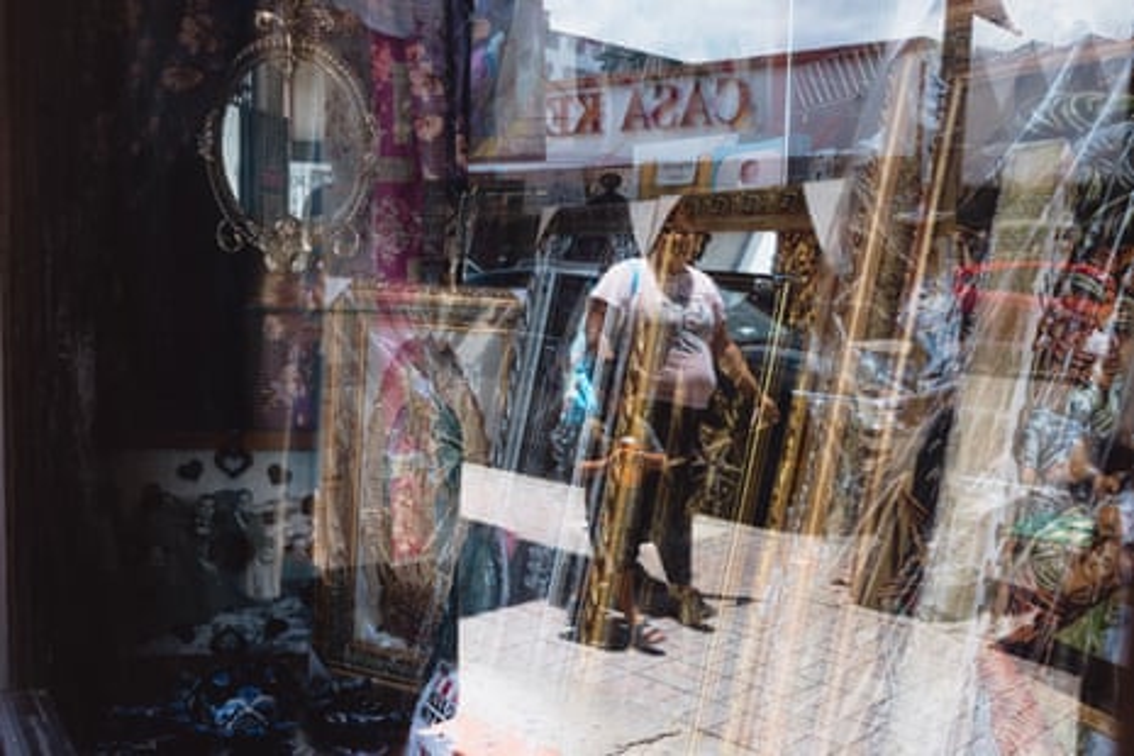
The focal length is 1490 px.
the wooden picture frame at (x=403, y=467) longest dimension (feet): 2.7
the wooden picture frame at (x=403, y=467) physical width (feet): 1.2
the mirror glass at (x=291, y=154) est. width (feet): 1.2
